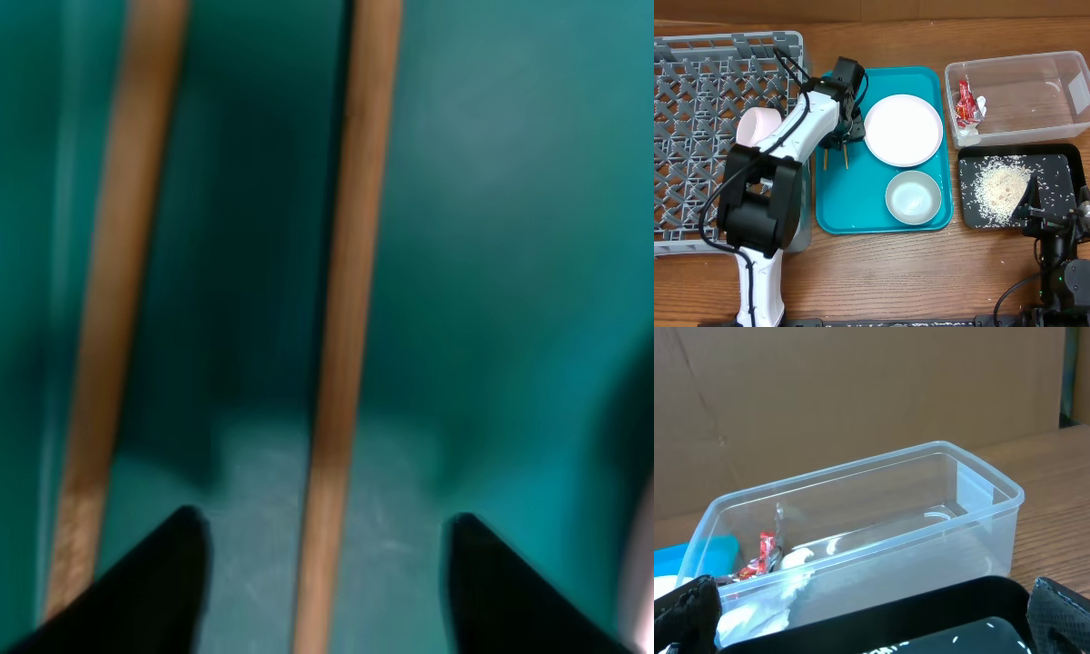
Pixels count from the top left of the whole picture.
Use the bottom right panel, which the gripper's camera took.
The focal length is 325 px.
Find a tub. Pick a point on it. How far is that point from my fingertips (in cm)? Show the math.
Where the fingertips would meet: pixel (871, 593), depth ≈ 9.5 cm
Tub: pixel (856, 515), depth ≈ 45.6 cm
Forward = object depth − fingertip depth = 45.6 − 9.5 = 36.1 cm
Right of the fingertips ≈ -2.3 cm
Down from the fingertips ≈ 2.2 cm
Straight-line distance = √(forward² + right² + down²) = √(36.1² + (-2.3)² + 2.2²) = 36.2 cm
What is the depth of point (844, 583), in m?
0.275
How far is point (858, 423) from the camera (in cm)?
59.8
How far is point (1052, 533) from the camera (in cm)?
38.6
